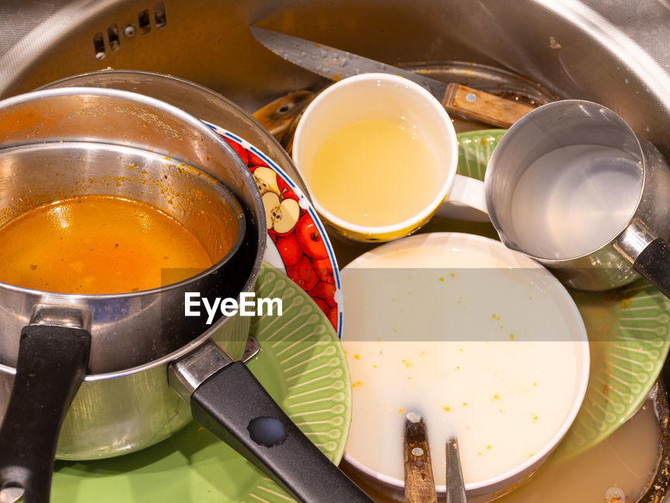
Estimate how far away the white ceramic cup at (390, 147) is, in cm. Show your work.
Endpoints: (306, 183), (482, 183)
Physical span ≈ 18.2 cm
Span in pixels = 482 − 306 = 176 px
Focal length ≈ 780 px
Distance from the camera = focal length × physical span / span in pixels = 780 × 18.2 / 176 = 80.7 cm
